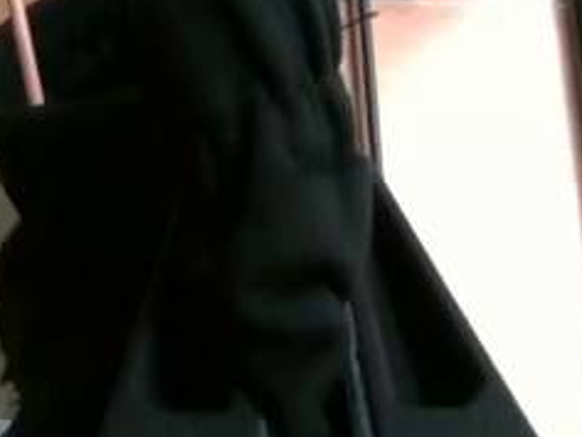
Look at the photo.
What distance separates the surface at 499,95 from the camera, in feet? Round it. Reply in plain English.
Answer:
Looks like 4 ft.
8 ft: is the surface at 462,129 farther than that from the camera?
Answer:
no
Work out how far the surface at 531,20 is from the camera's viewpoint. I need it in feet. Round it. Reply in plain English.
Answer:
The depth is 4 ft.
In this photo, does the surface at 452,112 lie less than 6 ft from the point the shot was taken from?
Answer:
yes
